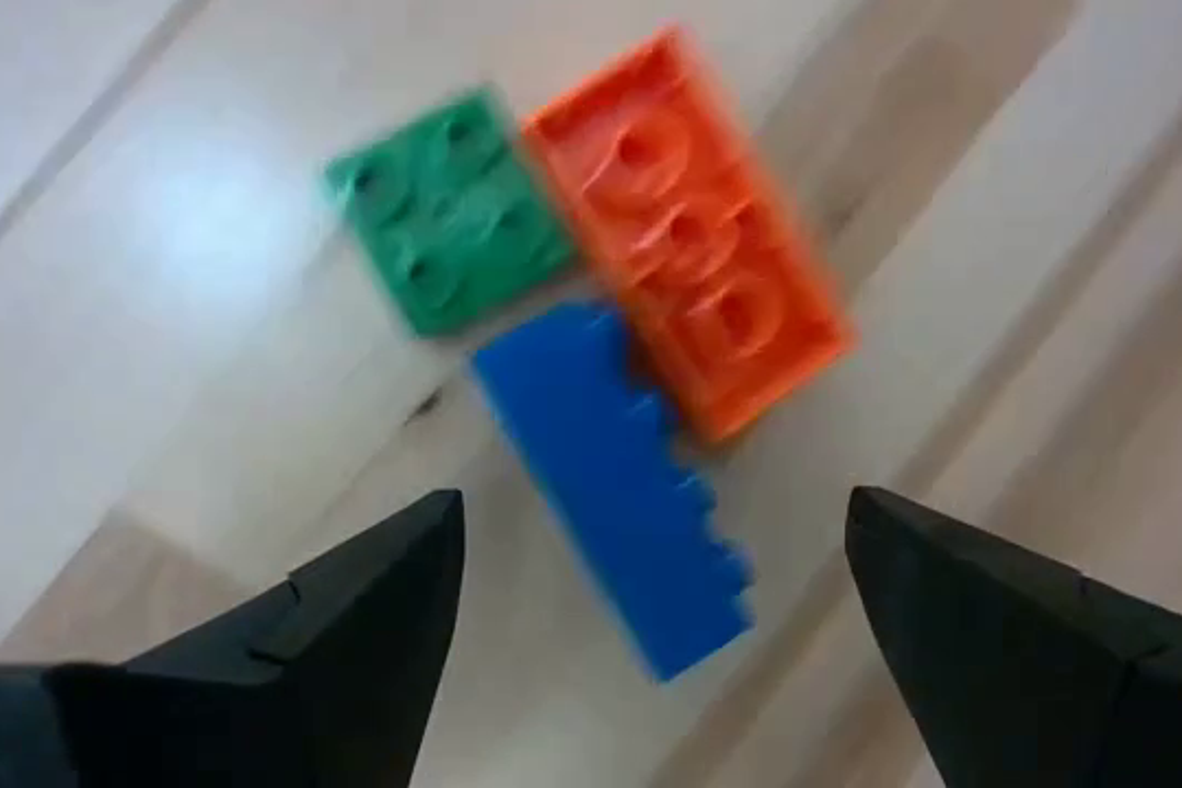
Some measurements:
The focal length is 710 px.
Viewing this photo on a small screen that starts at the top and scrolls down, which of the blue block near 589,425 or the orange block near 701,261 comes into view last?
the blue block

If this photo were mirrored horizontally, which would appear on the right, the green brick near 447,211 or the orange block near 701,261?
the green brick

